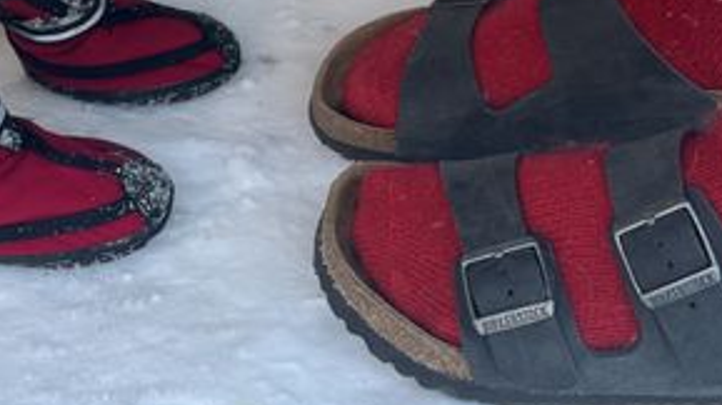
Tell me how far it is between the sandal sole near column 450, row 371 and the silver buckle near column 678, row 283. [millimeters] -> 97 mm.
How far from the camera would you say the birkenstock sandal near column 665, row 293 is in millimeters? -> 880 mm.
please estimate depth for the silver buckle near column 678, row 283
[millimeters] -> 879 mm.
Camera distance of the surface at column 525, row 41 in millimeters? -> 993 mm.
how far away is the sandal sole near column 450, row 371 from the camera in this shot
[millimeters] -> 894 mm.
